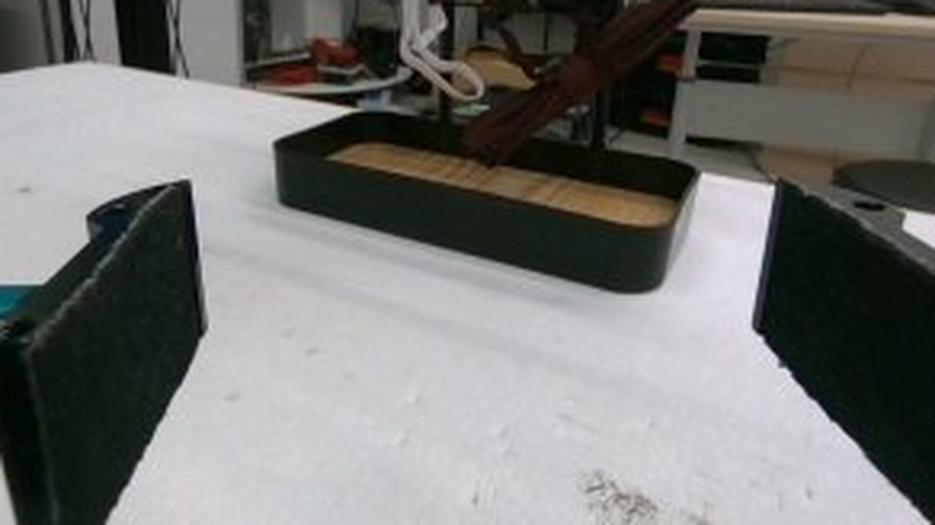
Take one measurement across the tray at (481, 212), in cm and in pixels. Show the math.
Physical size ≈ 18.6 cm
Opposite edges: (277, 161), (678, 231)
Size in the image = √((678 - 277)² + (231 - 161)²) = 407 px
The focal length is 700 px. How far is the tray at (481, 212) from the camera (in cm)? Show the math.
Depth = focal length · physical size / size in the image = 700 · 18.6 / 407 = 32.0 cm
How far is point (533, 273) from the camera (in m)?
0.288
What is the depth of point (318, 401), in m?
0.205
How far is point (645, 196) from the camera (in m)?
0.352
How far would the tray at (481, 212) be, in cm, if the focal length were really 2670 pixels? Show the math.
Depth = focal length · physical size / size in the image = 2670 · 18.6 / 407 = 122.0 cm
